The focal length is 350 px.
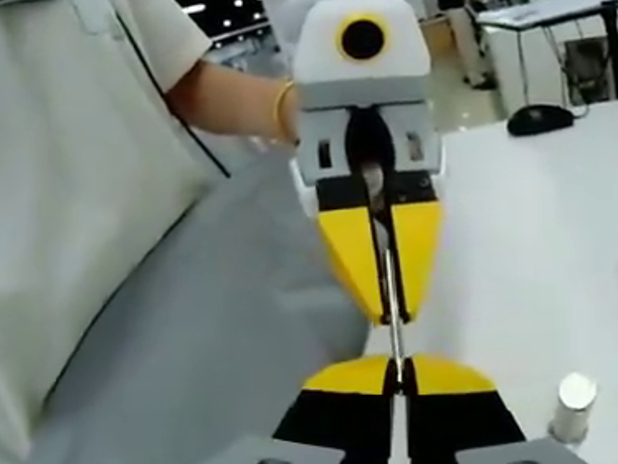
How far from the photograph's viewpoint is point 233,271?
0.292m

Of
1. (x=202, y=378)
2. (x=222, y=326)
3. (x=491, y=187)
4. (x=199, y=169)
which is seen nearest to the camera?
(x=202, y=378)

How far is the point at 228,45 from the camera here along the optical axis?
4.648 meters

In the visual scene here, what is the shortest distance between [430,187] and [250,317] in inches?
7.76

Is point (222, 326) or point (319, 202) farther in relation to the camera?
point (222, 326)

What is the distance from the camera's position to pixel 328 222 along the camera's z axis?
13.8 centimetres

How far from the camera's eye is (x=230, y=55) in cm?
469.0

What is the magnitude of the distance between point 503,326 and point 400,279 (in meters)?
0.165

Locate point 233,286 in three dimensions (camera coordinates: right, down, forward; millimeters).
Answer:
(-64, 45, 287)

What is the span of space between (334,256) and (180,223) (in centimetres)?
19.8

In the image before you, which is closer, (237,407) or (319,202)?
(319,202)

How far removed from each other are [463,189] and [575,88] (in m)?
2.205

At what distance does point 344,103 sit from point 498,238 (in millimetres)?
216

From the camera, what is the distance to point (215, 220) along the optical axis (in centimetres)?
30.2

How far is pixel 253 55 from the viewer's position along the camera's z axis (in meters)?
4.693

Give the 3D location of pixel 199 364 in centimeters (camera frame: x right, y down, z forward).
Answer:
(-8.6, 9.8, 24.3)

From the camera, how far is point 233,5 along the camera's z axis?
4620 mm

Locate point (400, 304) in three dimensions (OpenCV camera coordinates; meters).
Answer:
(0.031, 0.025, 0.116)

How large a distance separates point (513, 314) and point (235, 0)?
5789 millimetres

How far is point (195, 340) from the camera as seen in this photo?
0.249 metres

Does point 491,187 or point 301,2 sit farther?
point 491,187

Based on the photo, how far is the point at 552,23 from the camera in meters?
0.410

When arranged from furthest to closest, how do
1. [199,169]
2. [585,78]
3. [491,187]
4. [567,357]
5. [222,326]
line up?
[585,78], [491,187], [199,169], [222,326], [567,357]
